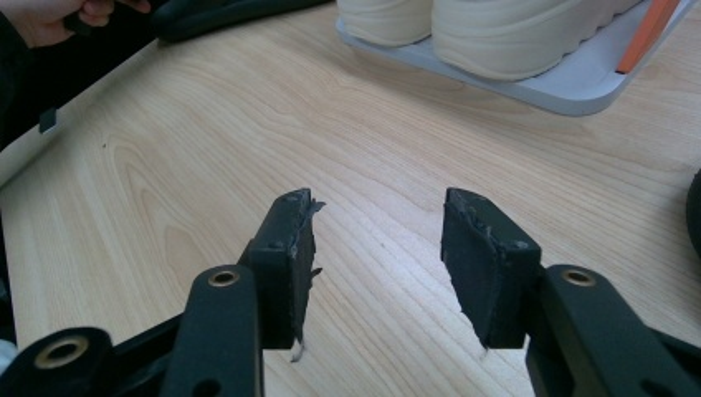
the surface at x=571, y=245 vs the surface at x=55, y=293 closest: The surface at x=571, y=245
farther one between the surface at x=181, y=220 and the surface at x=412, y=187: The surface at x=181, y=220
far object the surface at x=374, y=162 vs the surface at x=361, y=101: The surface at x=361, y=101
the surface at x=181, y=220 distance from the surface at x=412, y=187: 174 mm
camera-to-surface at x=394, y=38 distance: 278 mm
